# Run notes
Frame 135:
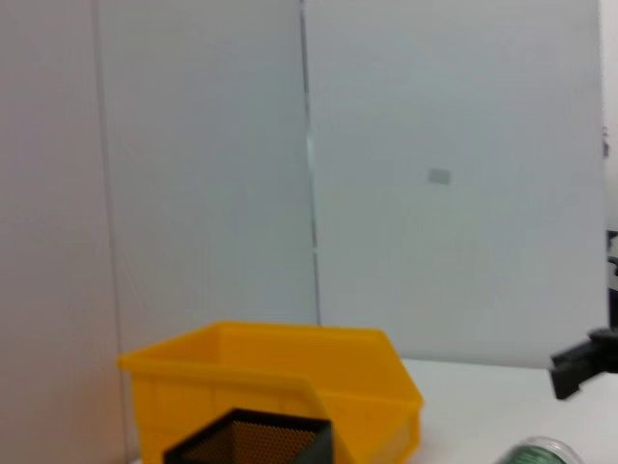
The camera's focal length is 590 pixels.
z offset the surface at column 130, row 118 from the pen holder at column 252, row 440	8.9 inches.
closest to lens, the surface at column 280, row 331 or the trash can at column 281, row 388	The trash can at column 281, row 388.
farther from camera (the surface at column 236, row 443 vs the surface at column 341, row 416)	The surface at column 341, row 416.
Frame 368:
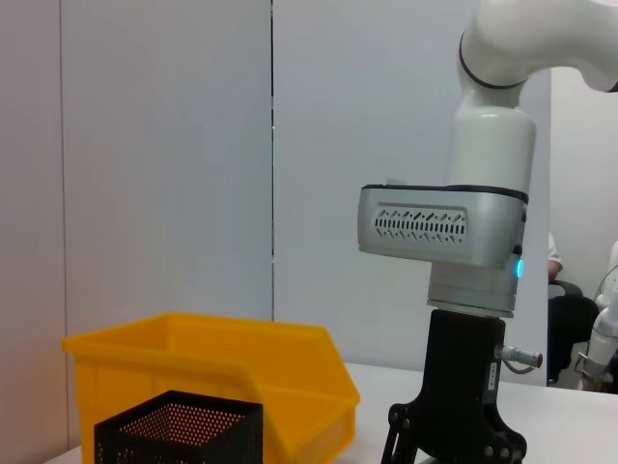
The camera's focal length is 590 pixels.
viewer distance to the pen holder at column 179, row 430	15.3 inches.
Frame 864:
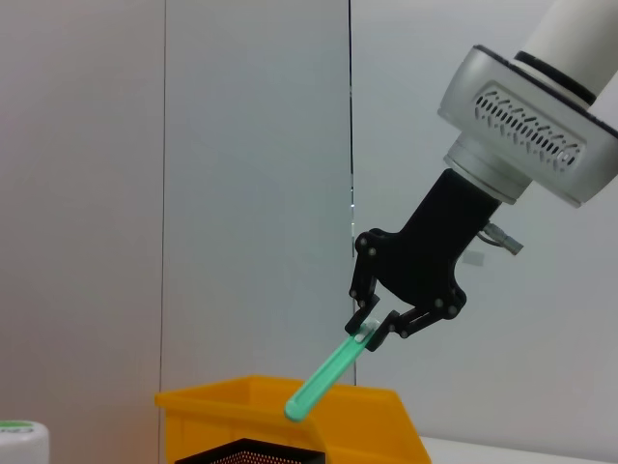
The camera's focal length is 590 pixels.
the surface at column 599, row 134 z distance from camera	11.6 inches.
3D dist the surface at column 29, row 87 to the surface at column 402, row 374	26.0 inches.
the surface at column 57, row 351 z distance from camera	21.5 inches.
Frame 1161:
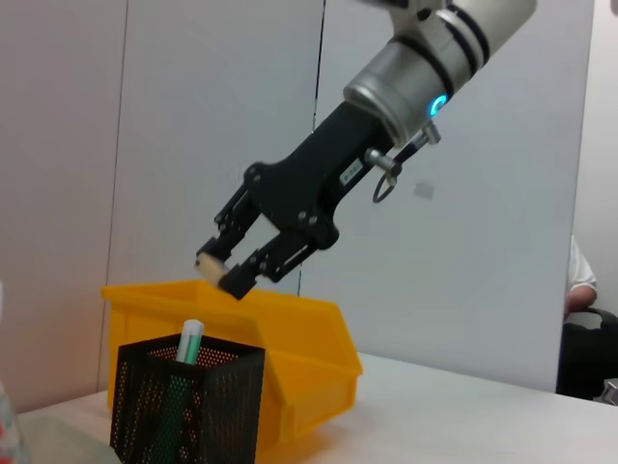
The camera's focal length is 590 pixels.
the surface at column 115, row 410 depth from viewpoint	15.2 inches.
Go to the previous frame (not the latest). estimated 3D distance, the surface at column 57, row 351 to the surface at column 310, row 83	22.1 inches.
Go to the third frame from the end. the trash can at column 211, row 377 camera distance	17.1 inches.
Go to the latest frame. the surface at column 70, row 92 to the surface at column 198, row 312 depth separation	3.5 inches.
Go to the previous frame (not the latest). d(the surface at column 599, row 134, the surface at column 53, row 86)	18.7 inches.
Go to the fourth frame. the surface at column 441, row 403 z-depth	27.7 inches.
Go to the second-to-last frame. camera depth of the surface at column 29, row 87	21.4 inches.
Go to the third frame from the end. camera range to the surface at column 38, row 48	21.7 inches.
